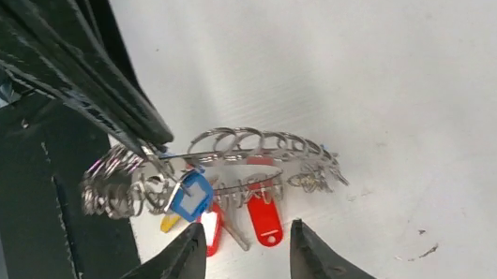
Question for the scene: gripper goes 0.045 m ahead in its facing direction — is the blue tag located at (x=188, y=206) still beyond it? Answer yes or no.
no
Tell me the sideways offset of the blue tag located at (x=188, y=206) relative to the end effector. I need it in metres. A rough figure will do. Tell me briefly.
Probably 0.03 m left.
